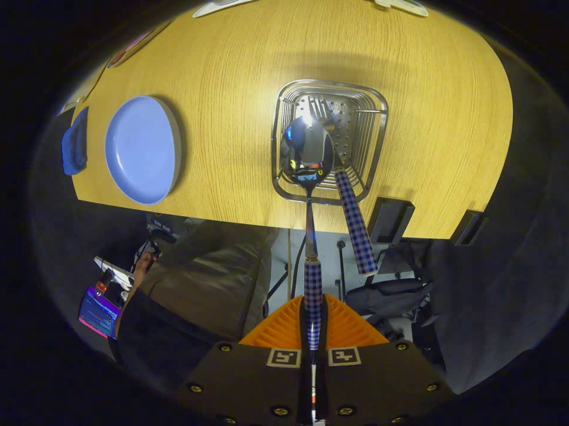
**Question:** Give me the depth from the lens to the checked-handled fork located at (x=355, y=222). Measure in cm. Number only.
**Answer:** 13

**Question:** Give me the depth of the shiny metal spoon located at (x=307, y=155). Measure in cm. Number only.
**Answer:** 14

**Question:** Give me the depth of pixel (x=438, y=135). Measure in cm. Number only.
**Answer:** 17

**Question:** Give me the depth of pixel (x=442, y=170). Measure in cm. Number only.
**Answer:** 20

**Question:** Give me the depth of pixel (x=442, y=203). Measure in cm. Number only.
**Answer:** 23

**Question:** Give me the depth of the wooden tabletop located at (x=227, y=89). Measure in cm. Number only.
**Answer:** 19

